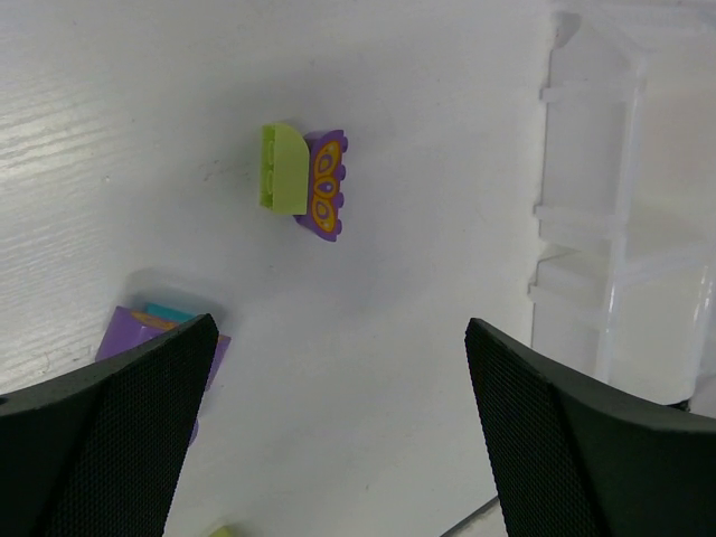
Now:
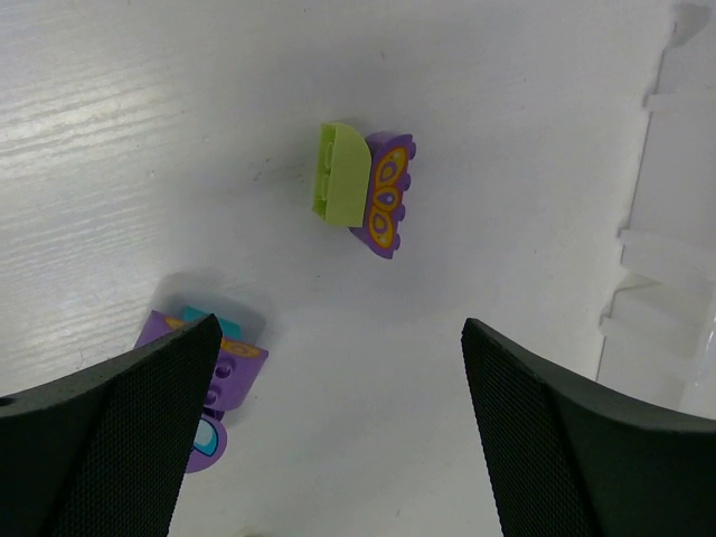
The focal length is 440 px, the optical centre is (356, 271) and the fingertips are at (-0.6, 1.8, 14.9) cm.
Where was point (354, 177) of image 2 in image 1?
[295, 171]
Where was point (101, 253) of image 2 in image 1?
[62, 257]
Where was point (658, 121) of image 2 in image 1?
[554, 110]
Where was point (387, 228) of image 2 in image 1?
[329, 214]
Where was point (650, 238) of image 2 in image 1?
[562, 212]
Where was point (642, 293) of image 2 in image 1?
[561, 261]
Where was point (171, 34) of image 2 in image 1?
[117, 50]
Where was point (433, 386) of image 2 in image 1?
[386, 363]
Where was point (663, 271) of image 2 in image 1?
[574, 238]
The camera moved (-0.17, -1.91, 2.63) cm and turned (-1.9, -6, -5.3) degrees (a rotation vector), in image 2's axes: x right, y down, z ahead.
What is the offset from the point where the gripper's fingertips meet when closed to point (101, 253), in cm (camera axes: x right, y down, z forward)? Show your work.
Same point in image 1: (62, 257)
Lens distortion: small
Corrected for the turn = (62, 257) rotated by (1.9, 6, 5.3) degrees = (127, 220)
Disparity in y = 220 − 253 = -33 px
Pixels from centre = 220 − 271 = -51 px
Depth = (focal length × move down − pixels from centre × move ahead) / disparity = (440 × (-1.91) − (-51) × 2.63) / (-33) = (-840.4 − (-134.13)) / (-33) = -706.27 / (-33) = 21.4 cm
Right of the camera ≈ -12.6 cm
Down from the camera ≈ -0.9 cm
From the fingertips = (right, down, depth) − fingertips = (-12.6, -0.9, 21.4) − (-0.6, 1.8, 14.9) = (-12.0, -2.7, 6.5) cm
Between the fingers? no
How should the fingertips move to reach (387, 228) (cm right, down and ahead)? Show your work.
Same point in image 1: (329, 214)
Lens distortion: small
Corrected for the turn = (329, 214) rotated by (1.9, 6, 5.3) degrees = (381, 199)
Disparity in y = 199 − 228 = -29 px
Pixels from centre = 199 − 271 = -72 px
Depth = (focal length × move down − pixels from centre × move ahead) / disparity = (440 × (-1.91) − (-72) × 2.63) / (-29) = (-840.4 − (-189.36)) / (-29) = -651.04 / (-29) = 22.4 cm
Right of the camera = (x − centre x) × depth / focal length = (387 − 356) × 22.4 / 440 = 1.6 cm
Down from the camera = (y − centre y) × depth / focal length = (228 − 271) × 22.4 / 440 = -2.2 cm
From the fingertips = (right, down, depth) − fingertips = (1.6, -2.2, 22.4) − (-0.6, 1.8, 14.9) = (2.2, -4.0, 7.5) cm
Between the fingers? no
